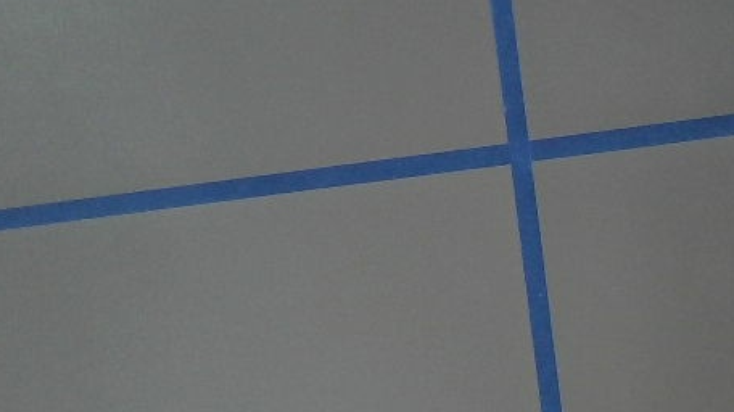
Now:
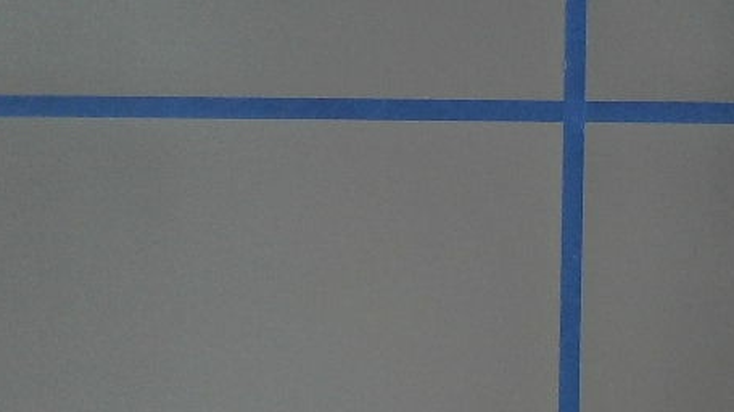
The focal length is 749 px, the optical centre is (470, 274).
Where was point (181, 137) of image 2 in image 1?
[144, 229]
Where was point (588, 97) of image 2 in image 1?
[531, 136]
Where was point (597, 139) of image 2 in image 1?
[546, 176]
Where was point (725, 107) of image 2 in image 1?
[669, 126]
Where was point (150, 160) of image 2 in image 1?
[118, 255]
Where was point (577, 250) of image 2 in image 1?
[541, 287]
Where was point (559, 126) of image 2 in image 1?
[507, 168]
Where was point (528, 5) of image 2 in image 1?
[461, 55]
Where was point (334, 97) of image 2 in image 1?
[284, 171]
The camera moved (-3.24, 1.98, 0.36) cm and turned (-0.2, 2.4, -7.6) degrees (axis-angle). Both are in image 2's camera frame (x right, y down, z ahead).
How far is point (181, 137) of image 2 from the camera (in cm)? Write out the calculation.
Same point in image 1: (144, 229)
Lens distortion: small
Without the rotation = (144, 229) rotated by (0.2, -2.4, 7.6) degrees = (115, 180)
Disparity in x = 115 - 181 = -66 px
Pixels from centre = 115 - 470 = -355 px
Depth = (focal length × move right - pixels from centre × move ahead) / disparity = (749 × (-3.24) - (-355) × 0.36) / (-66) = (-2426.76 - (-127.8)) / (-66) = -2298.96 / (-66) = 34.8 cm
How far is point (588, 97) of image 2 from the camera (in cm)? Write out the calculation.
Same point in image 1: (531, 136)
Lens distortion: small
Without the rotation = (531, 136) rotated by (0.2, -2.4, 7.6) degrees = (517, 141)
Disparity in x = 517 - 588 = -71 px
Pixels from centre = 517 - 470 = 47 px
Depth = (focal length × move right - pixels from centre × move ahead) / disparity = (749 × (-3.24) - 47 × 0.36) / (-71) = (-2426.76 - 16.92) / (-71) = -2443.68 / (-71) = 34.4 cm
